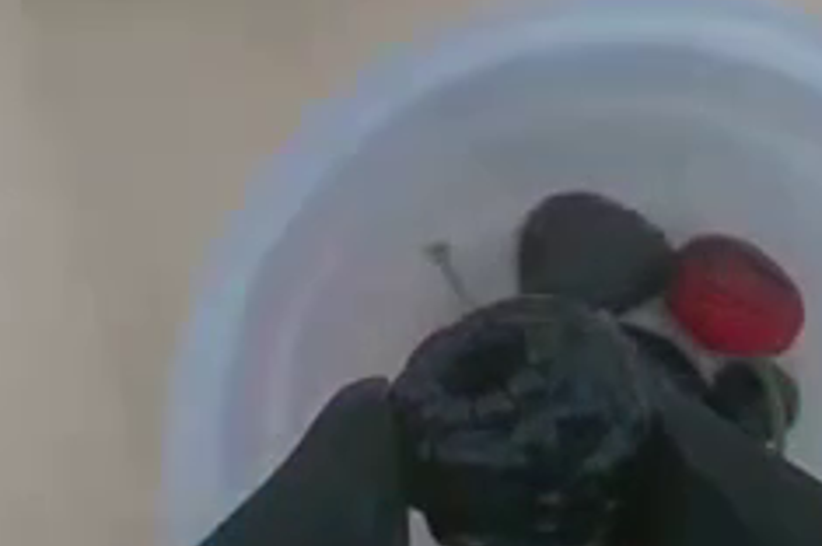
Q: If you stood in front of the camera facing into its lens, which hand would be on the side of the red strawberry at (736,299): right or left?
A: left
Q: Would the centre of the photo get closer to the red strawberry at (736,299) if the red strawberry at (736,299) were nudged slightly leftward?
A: yes
